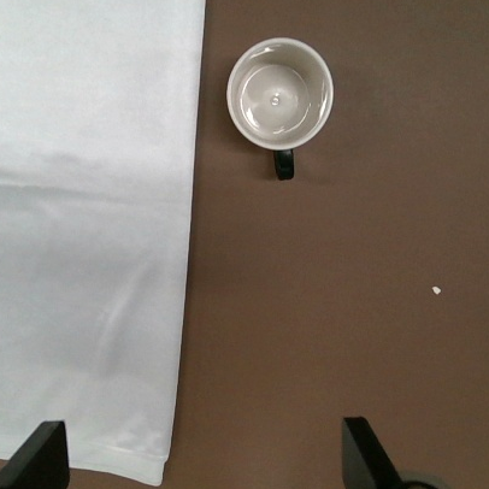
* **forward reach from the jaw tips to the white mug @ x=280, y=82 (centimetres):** 34.8
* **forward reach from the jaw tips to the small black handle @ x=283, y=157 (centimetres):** 33.2
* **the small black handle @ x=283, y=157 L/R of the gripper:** right
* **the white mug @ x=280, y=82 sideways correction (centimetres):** right by 6.0
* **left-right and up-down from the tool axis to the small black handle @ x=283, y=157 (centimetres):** right by 6.2, up by 12.4
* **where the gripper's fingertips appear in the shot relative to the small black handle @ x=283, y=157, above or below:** below
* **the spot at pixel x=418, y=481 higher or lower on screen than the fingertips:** lower
